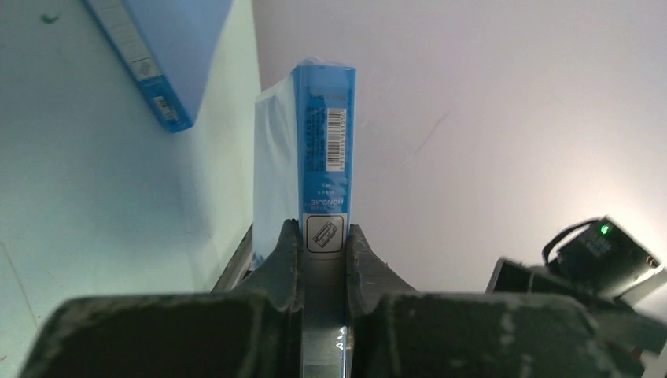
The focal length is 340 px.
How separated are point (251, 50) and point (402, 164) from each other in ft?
1.040

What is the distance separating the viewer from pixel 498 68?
541mm

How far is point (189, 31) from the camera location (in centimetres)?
30.2

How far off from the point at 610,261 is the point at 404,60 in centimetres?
39.8

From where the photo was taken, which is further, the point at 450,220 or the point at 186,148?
the point at 450,220

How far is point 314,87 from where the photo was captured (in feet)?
0.339

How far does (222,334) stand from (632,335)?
0.897 feet

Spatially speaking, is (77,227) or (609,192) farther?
(609,192)

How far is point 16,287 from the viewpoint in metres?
0.152

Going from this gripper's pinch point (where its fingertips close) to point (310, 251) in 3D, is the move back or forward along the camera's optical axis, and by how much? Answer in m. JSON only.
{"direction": "back", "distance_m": 0.042}

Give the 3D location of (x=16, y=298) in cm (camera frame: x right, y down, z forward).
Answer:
(-14.4, 4.9, 15.2)

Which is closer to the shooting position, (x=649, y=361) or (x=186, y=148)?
(x=649, y=361)

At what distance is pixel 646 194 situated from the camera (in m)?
0.606

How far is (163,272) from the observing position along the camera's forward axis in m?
0.268

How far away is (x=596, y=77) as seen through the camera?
535 millimetres

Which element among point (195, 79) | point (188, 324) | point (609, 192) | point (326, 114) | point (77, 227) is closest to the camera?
point (188, 324)

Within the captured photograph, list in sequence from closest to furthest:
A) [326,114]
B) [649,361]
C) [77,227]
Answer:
1. [326,114]
2. [77,227]
3. [649,361]

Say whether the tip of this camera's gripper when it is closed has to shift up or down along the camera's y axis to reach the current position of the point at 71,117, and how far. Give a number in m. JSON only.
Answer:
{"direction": "up", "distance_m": 0.057}

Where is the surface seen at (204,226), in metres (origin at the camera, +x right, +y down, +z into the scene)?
(-0.131, 0.036, 0.338)

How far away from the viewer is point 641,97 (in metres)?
0.542

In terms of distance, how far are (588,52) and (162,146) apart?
0.617 m

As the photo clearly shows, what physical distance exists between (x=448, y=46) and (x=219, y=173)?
1.328 ft

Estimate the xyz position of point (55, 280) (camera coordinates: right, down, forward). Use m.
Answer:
(-0.143, 0.046, 0.171)

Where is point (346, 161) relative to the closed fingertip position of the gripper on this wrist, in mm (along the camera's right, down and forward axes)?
(5, -27, -41)

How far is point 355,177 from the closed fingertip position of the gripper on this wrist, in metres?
0.486

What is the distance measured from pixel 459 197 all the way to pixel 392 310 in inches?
25.28

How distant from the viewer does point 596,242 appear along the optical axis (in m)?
0.287
